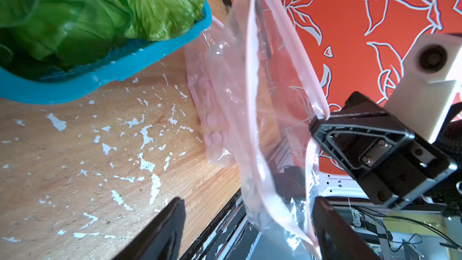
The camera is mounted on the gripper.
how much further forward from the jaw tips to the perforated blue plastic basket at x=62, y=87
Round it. 2 in
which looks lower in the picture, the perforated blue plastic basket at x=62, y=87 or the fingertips the fingertips
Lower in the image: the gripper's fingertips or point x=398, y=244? point x=398, y=244
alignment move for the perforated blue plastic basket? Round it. 5 in to the left and 2 in up
